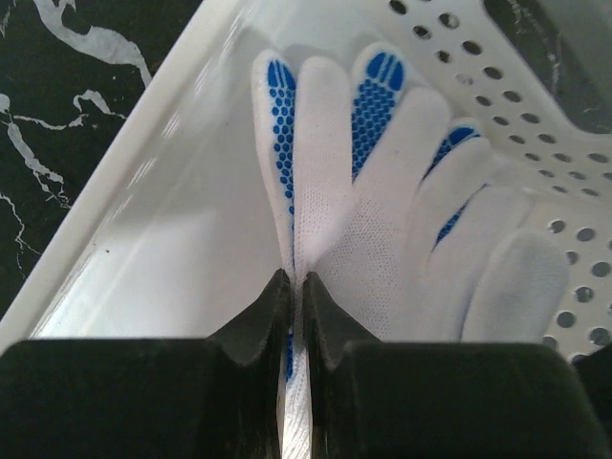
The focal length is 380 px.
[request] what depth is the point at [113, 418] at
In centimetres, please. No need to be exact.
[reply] 3 centimetres
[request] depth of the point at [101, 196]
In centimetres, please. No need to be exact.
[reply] 15 centimetres
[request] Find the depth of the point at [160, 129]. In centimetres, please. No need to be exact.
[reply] 15 centimetres
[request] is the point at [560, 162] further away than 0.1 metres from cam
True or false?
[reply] true
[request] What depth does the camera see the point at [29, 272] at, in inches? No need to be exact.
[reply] 6 inches
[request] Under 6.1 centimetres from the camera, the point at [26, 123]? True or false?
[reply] false
